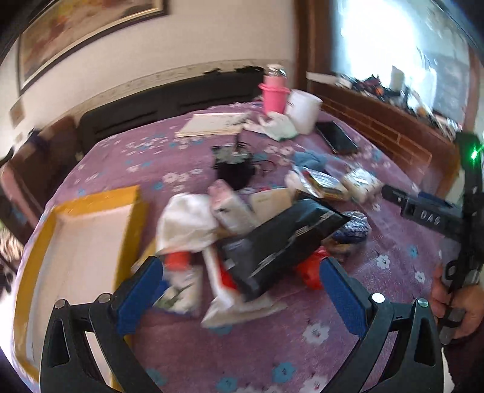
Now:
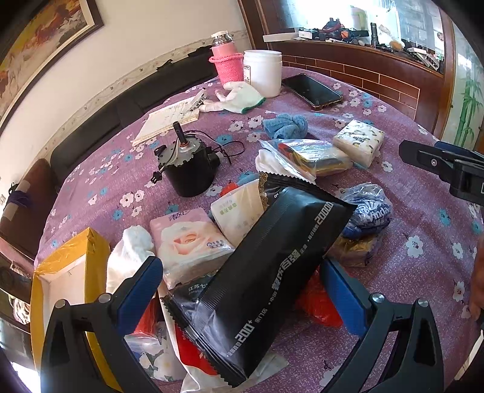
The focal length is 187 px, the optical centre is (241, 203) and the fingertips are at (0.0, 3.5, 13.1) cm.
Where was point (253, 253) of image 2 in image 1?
[279, 222]
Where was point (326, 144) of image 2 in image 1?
[335, 180]
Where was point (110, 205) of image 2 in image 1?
[153, 177]
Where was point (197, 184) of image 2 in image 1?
[234, 183]
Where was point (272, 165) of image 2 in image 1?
[297, 182]
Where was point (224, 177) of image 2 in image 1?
[257, 184]
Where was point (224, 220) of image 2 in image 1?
[260, 206]
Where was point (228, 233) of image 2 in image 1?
[260, 214]
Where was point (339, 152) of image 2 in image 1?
[343, 188]
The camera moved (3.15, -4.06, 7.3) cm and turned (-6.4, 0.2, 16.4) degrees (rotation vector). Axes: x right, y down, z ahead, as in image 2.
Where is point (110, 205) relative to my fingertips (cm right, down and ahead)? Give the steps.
Match in image 1: (153, 177)
Lens distortion: too large to triangulate
Depth ≈ 26.2 cm
Right of the camera ≈ -22.3 cm
Down from the camera ≈ 0.4 cm
Offset = (right, down, depth) − fingertips = (-22.3, 0.4, 26.2) − (0.0, 3.5, 13.1) = (-22.3, -3.1, 13.1) cm
Would closing now pinch that exact spot? no
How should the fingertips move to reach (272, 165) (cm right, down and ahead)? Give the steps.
Match in image 1: (297, 182)
Lens distortion: small
Corrected for the turn = (297, 182) rotated by (6.4, -0.2, -16.4) degrees = (286, 145)
Shift in y = 145 − 165 = -20 px
Pixels from centre = 145 − 203 = -58 px
Depth = (focal length × move down − pixels from centre × move ahead) ÷ shift = (187 × (-4.06) − (-58) × 7.3) ÷ (-20) = (-759.22 − (-423.4)) ÷ (-20) = -335.82 ÷ (-20) = 16.8 cm
Right of the camera = (x − centre x) × depth ÷ focal length = (272 − 241) × 16.8 ÷ 187 = 2.8 cm
Down from the camera = (y − centre y) × depth ÷ focal length = (165 − 203) × 16.8 ÷ 187 = -3.4 cm
Offset = (right, down, depth) − fingertips = (2.8, -3.4, 16.8) − (0.0, 3.5, 13.1) = (2.8, -6.9, 3.7) cm
Would closing now pinch that exact spot? no
